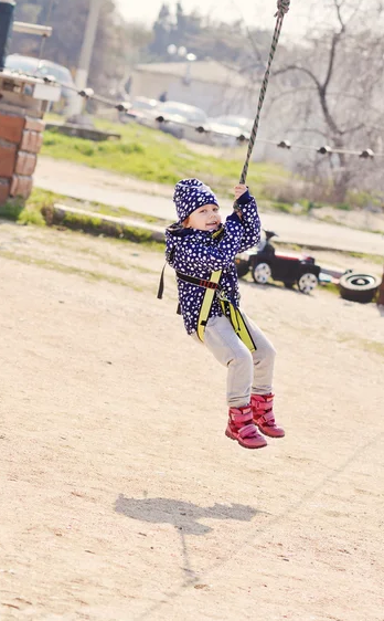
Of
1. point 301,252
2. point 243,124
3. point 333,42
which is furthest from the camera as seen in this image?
point 243,124

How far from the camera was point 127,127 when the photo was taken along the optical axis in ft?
139

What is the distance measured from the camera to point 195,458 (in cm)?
614

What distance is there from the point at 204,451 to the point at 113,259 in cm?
679

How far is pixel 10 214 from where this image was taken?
14.0 metres

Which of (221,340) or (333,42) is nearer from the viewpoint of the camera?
(221,340)

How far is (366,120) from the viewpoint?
28.3m

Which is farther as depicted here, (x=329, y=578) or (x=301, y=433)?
(x=301, y=433)

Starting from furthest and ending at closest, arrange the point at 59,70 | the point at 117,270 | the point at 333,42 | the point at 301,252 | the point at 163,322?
the point at 59,70 > the point at 333,42 > the point at 301,252 > the point at 117,270 > the point at 163,322

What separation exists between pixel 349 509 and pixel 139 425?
1.40 m

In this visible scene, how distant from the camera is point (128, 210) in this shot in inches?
667

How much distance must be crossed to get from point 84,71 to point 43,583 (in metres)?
48.1

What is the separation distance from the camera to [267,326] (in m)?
11.0

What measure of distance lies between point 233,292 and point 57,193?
11.2m

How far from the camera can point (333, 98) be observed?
98.5ft

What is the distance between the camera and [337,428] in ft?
24.9

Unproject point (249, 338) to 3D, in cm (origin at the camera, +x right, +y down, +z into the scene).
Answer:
(29, 14, 591)

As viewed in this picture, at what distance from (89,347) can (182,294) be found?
2629 millimetres

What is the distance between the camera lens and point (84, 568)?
4.13 m

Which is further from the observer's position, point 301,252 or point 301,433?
point 301,252

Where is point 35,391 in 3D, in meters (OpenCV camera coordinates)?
(-0.89, 0.46, 6.71)

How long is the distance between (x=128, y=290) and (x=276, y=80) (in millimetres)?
20075

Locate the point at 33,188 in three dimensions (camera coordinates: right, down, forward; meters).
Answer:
(-2.18, -1.68, 16.27)
